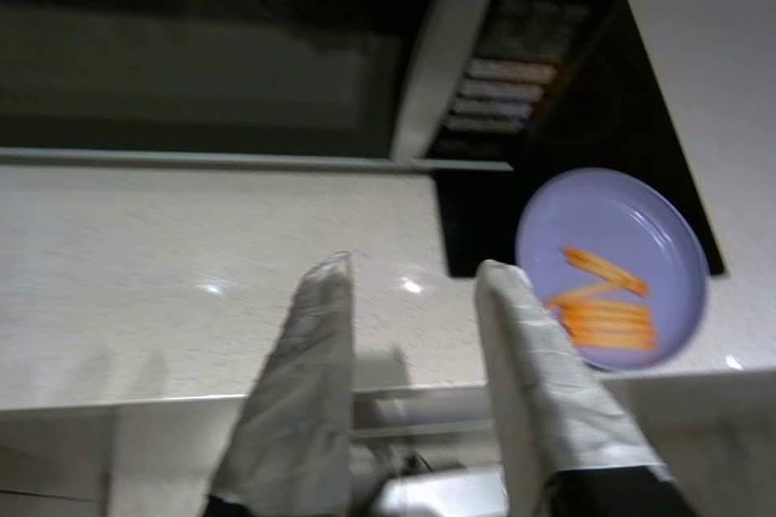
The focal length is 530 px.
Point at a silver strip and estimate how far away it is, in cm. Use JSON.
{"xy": [446, 23], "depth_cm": 35.6}
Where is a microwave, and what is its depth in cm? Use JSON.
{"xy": [414, 84], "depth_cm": 40.9}
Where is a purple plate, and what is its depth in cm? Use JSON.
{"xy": [595, 211], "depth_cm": 53.1}
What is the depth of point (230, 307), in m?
0.467
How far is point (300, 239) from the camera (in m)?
0.500
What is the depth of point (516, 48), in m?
0.388
